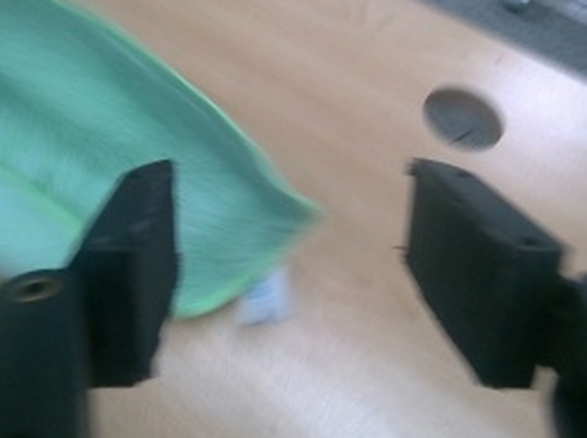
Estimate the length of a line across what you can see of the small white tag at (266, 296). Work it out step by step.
Physical size ≈ 2.1 cm
Edge pixels: (243, 296), (288, 296)
Apparent size = 288 − 243 = 45 px
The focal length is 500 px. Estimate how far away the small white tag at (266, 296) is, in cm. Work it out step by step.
Distance = focal length × physical size ÷ apparent size = 500 × 2.1 ÷ 45 = 23.3 cm
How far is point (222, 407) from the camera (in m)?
0.204
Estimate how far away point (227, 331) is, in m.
0.221
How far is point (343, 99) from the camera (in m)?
0.301
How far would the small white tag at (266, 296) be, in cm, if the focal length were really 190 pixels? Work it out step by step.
Distance = focal length × physical size ÷ apparent size = 190 × 2.1 ÷ 45 = 8.9 cm
